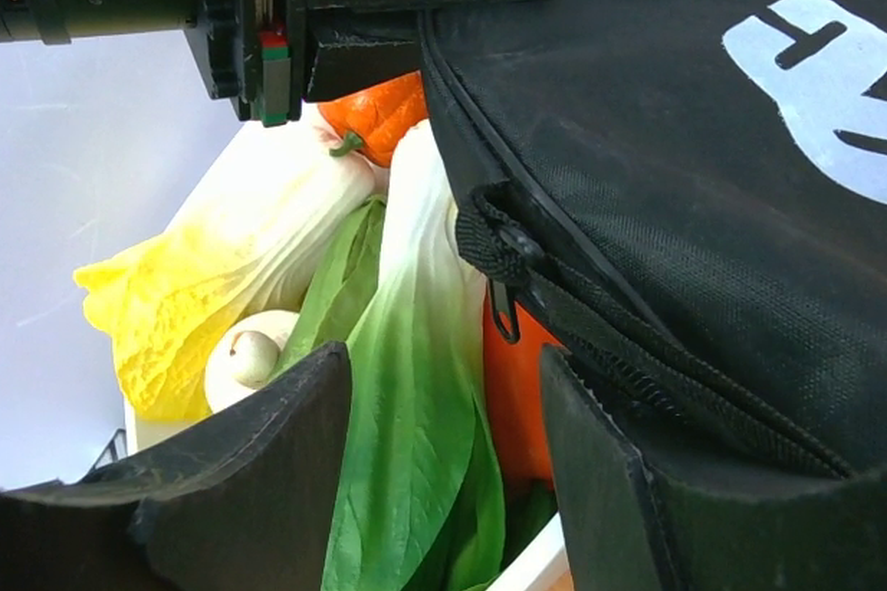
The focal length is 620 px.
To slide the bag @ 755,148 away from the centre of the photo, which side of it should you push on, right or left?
left
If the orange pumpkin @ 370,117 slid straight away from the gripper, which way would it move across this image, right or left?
left
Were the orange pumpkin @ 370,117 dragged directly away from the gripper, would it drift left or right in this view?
left
